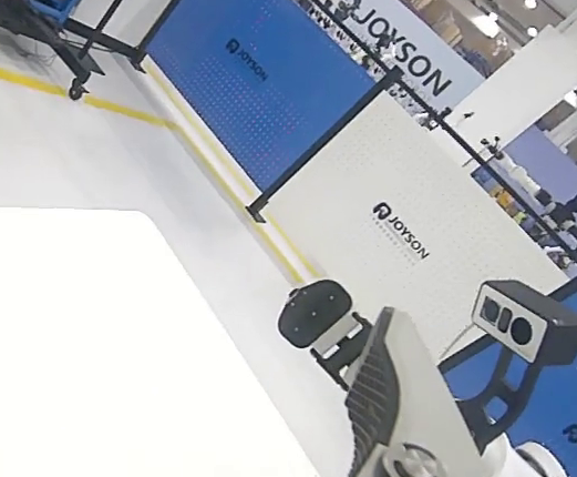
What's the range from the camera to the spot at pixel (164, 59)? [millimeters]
It's roughly 4091 millimeters from the lens.

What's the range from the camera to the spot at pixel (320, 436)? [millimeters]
It's roughly 2576 millimeters from the lens.

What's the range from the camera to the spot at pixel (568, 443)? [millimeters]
It's roughly 3231 millimeters from the lens.

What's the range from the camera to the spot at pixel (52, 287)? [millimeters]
It's roughly 620 millimeters from the lens.

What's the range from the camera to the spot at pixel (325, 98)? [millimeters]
It's roughly 3662 millimeters from the lens.

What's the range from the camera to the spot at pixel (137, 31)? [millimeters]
It's roughly 4023 millimeters from the lens.

